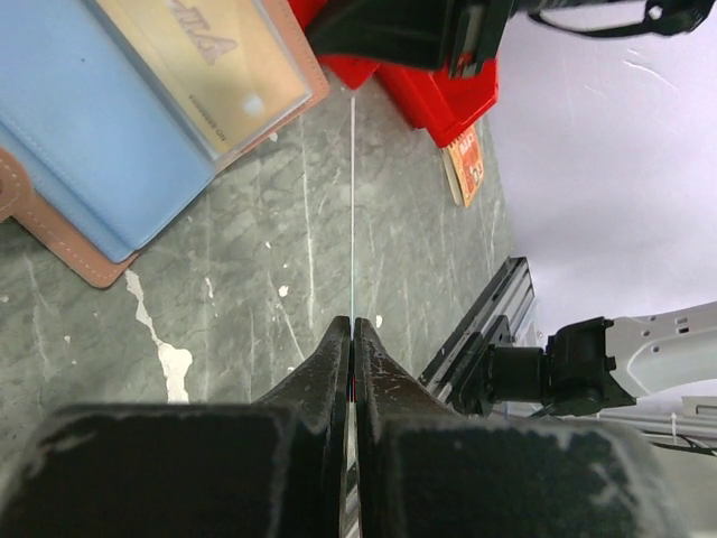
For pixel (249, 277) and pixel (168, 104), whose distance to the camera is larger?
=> Pixel (249, 277)
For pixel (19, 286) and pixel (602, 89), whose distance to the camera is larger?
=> Pixel (602, 89)
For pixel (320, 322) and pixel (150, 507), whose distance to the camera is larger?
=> Pixel (320, 322)
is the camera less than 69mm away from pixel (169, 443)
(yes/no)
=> Yes
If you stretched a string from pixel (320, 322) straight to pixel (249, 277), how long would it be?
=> 66mm
